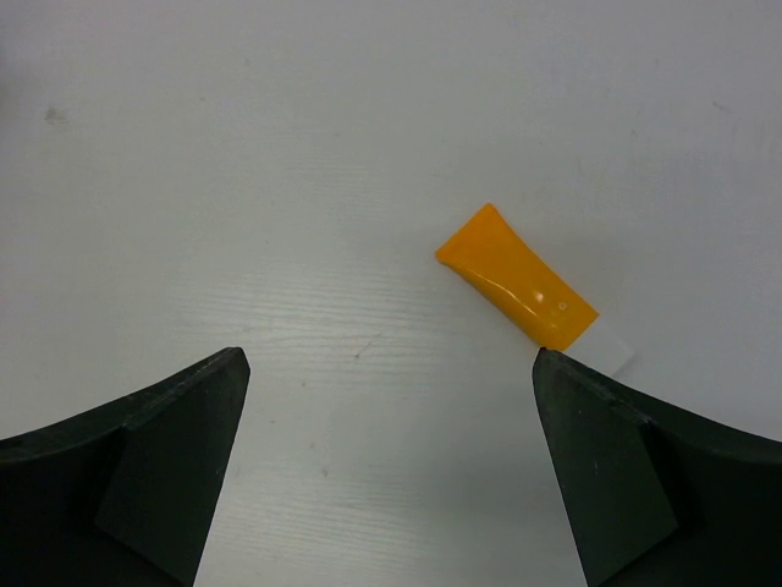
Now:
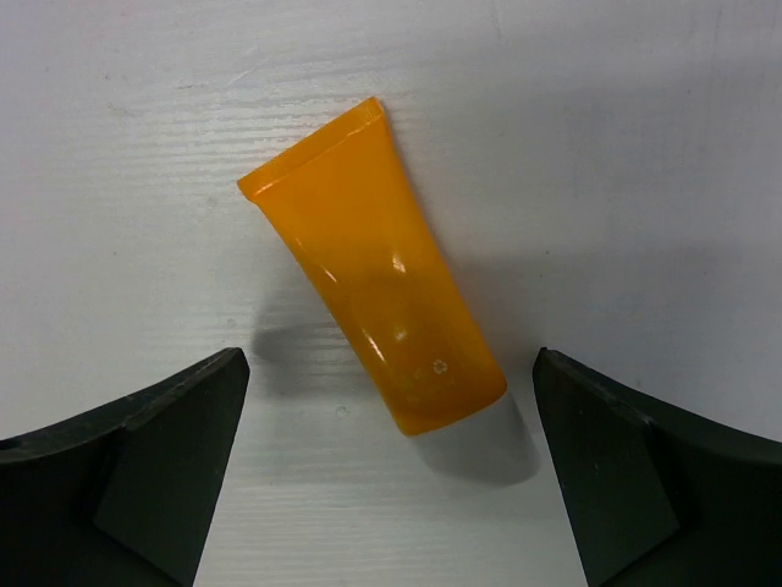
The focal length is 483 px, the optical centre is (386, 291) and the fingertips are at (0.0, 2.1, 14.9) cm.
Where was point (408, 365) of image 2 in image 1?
[547, 310]
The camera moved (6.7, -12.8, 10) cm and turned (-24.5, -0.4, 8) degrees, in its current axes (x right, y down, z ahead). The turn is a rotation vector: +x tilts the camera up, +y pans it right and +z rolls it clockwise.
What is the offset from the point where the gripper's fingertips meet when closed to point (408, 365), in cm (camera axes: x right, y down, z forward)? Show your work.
Same point in image 1: (547, 310)
Lens distortion: small
With the camera's turn undone = (547, 310) rotated by (24.5, 0.4, -8) degrees = (551, 68)
Shift in y = 68 - 365 = -297 px
Pixels from centre = 68 - 291 = -223 px
Depth = (focal length * move down - pixels from centre * move ahead) / shift = (483 * (-12.8) - (-223) * 10) / (-297) = (-6182.4 - (-2230)) / (-297) = -3952.4 / (-297) = 13.3 cm
Right of the camera = (x - centre x) * depth / focal length = (408 - 386) * 13.3 / 483 = 0.6 cm
Down from the camera = (y - centre y) * depth / focal length = (365 - 291) * 13.3 / 483 = 2.0 cm
Offset = (right, down, depth) - fingertips = (0.6, 2.0, 13.3) - (0.0, 2.1, 14.9) = (0.6, -0.1, -1.6) cm
Would closing now pinch that exact spot? maybe
